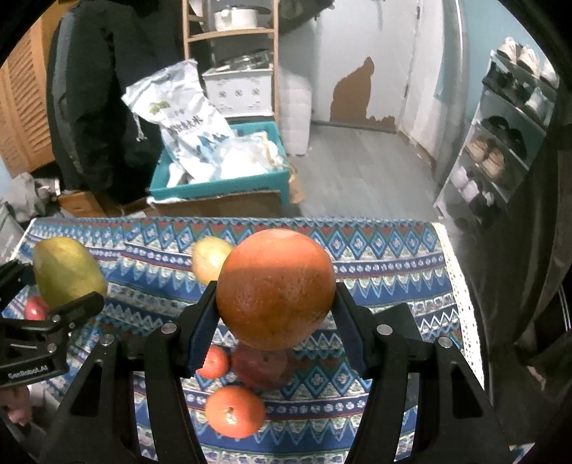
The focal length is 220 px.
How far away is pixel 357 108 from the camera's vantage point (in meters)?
1.365

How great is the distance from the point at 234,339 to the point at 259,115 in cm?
65.9

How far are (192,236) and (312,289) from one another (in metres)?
0.309

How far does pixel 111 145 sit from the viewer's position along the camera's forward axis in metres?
0.505

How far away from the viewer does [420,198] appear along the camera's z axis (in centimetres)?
98.1

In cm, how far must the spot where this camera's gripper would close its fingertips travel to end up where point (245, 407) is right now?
15.4

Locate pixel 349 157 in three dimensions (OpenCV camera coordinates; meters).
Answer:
(0.426, -0.434, 1.198)

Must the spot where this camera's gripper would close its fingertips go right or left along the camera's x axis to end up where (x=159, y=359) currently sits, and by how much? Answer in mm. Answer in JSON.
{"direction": "left", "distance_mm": 40}

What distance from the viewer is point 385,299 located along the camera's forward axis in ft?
0.970

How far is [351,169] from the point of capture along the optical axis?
3.665 feet

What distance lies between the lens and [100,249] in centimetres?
34.9

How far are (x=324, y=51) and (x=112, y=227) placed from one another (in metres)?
1.477

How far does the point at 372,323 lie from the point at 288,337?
37 mm

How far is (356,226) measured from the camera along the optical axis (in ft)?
1.175

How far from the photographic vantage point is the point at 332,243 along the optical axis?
346mm

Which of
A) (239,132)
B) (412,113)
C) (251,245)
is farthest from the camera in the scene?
(412,113)

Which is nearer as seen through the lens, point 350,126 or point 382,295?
point 382,295

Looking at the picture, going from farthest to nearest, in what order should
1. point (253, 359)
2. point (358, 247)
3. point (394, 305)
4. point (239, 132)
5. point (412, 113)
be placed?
point (412, 113), point (239, 132), point (358, 247), point (394, 305), point (253, 359)

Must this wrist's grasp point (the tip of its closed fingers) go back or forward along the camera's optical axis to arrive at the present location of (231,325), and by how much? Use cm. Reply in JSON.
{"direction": "back", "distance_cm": 3.8}

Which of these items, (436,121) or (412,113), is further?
(412,113)

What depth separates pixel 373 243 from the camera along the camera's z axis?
34.2cm

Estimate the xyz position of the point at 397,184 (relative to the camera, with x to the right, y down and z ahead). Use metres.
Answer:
(0.655, -0.251, 1.048)

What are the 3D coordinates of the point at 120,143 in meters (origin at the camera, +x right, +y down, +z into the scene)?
(-0.503, -0.282, 0.539)

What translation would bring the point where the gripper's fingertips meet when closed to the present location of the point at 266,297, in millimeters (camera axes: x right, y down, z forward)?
(-5, -10, -45)

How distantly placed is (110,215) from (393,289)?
1105mm

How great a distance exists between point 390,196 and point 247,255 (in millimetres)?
1073

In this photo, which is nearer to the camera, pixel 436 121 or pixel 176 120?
pixel 176 120
